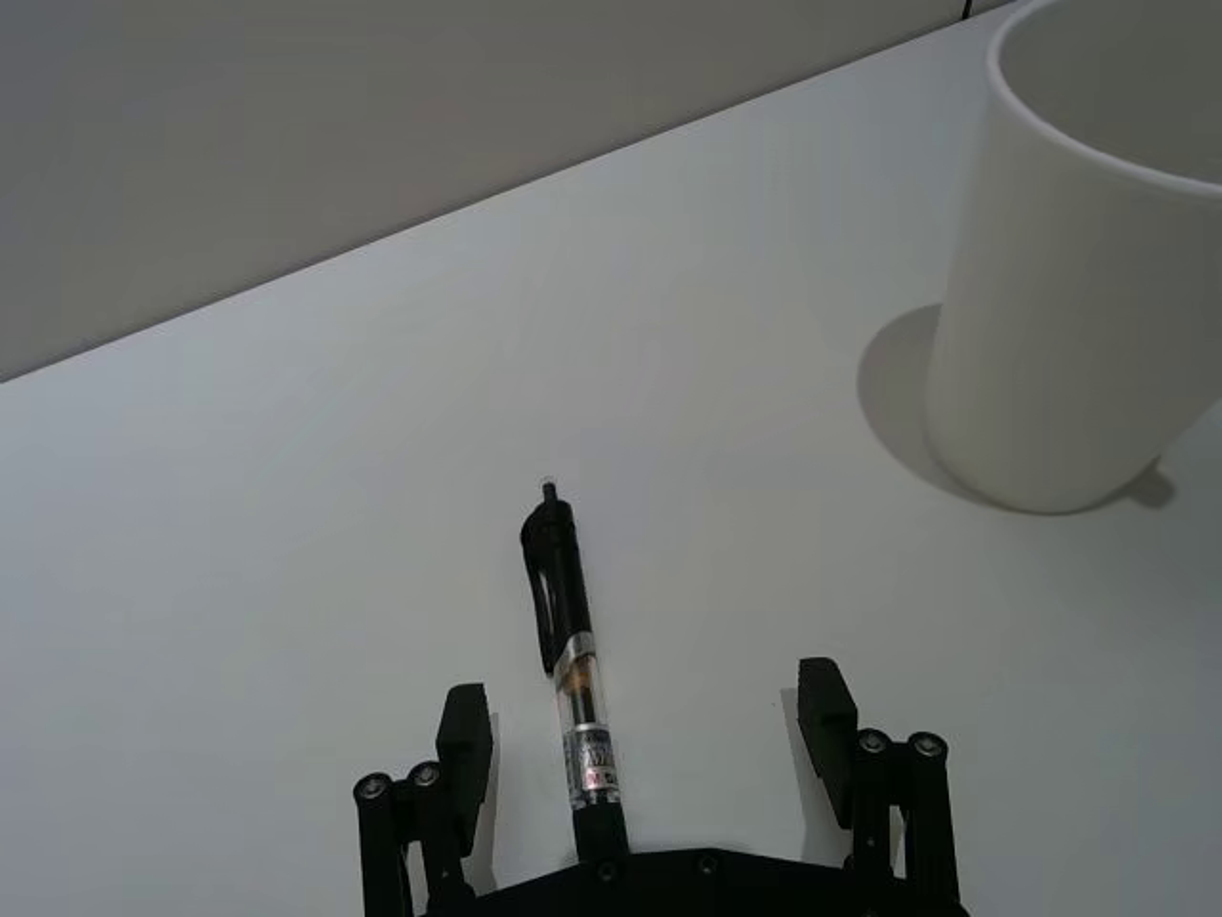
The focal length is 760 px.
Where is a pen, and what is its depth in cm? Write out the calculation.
Pixel: (548, 533)
Opposite edges: (548, 675), (597, 666)
Size in the image = √((597 - 548)² + (675 - 666)²) = 50 px
Real size ≈ 1.3 cm
Depth = focal length × real size / size in the image = 760 × 1.3 / 50 = 19.8 cm
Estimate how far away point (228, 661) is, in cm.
21.1
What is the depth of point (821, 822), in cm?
17.8
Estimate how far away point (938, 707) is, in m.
0.193
